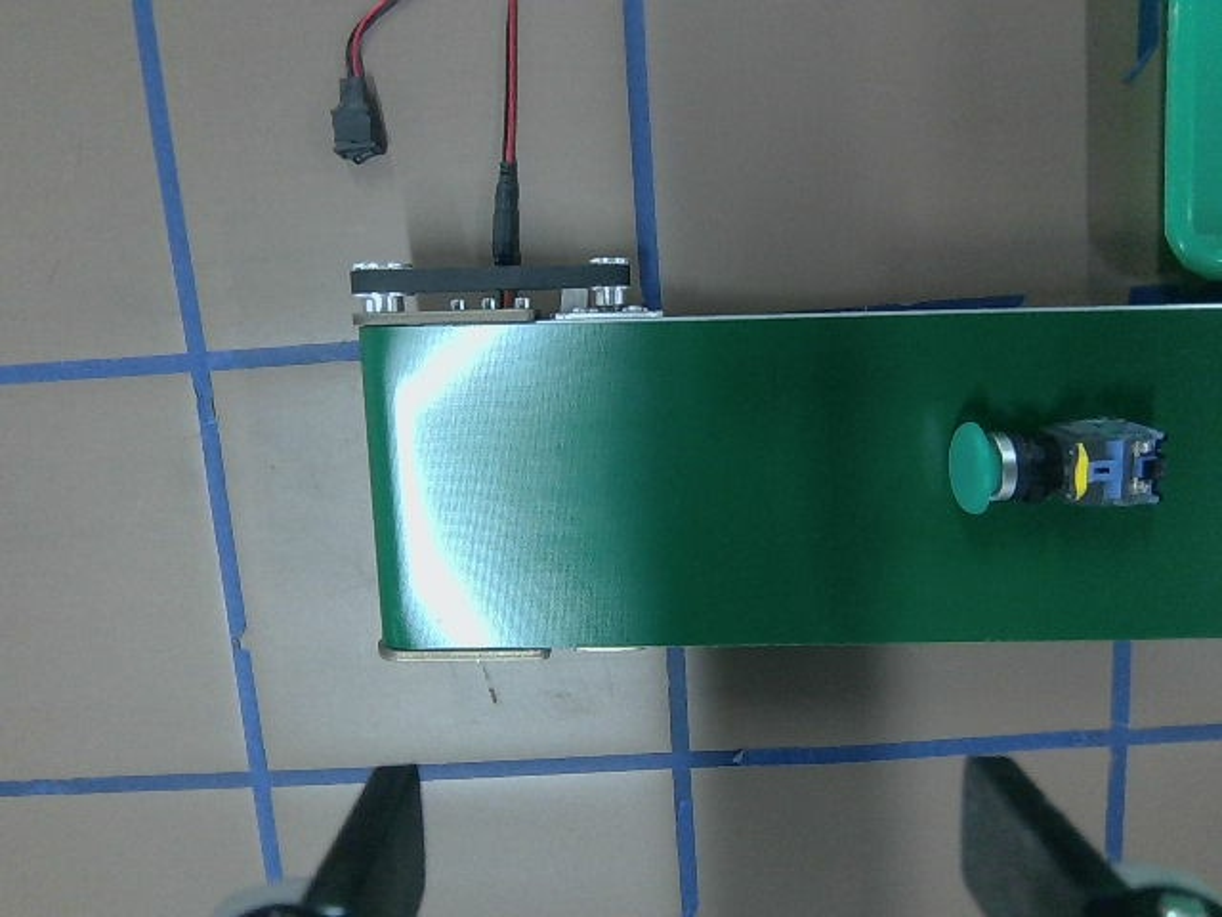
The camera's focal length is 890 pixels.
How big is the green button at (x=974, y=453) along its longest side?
Around 3.8 cm
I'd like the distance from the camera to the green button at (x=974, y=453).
Around 36.8 cm
